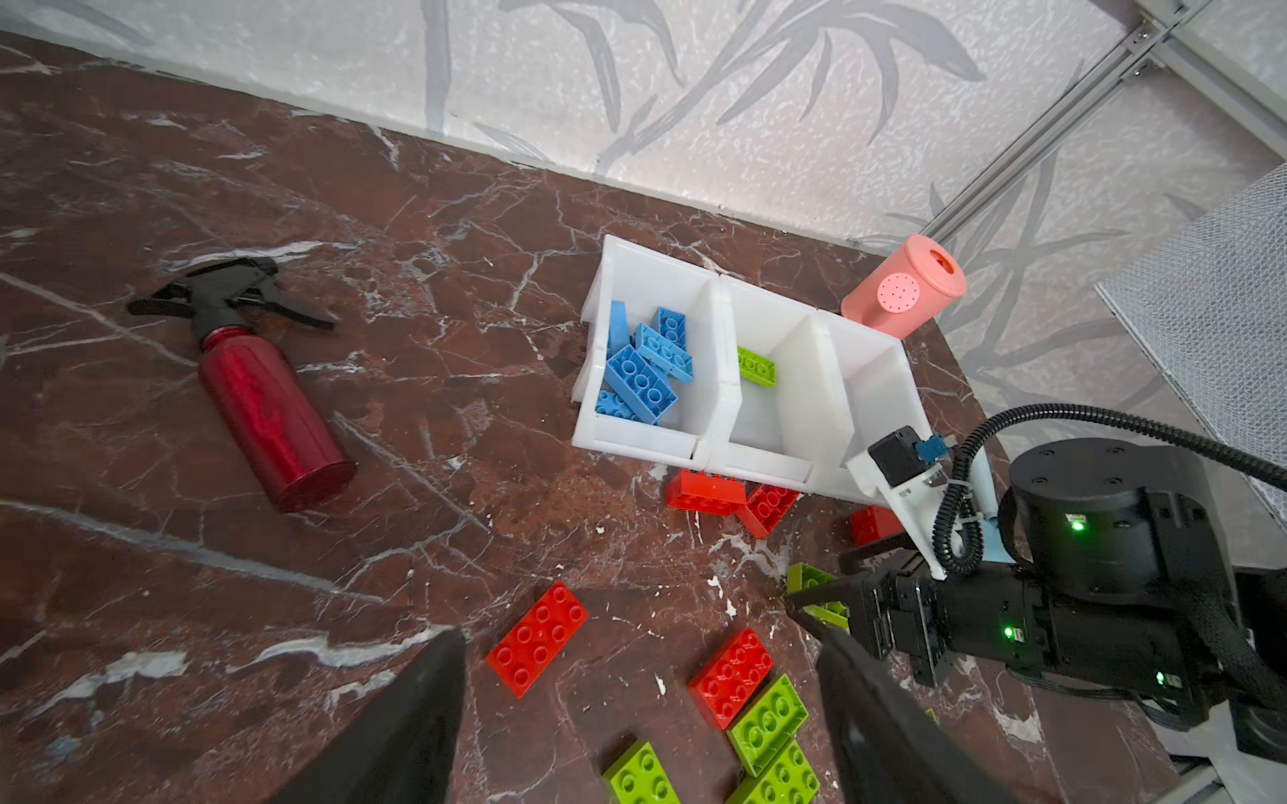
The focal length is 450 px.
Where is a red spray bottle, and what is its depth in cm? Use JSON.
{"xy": [301, 464], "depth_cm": 27.0}
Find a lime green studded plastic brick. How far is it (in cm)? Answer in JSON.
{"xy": [775, 715], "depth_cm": 34.1}
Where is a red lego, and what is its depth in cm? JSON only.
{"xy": [547, 626], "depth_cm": 30.4}
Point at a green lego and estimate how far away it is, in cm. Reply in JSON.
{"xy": [784, 777], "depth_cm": 31.6}
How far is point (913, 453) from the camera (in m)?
0.314
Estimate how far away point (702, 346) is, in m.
0.429
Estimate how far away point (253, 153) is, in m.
0.408
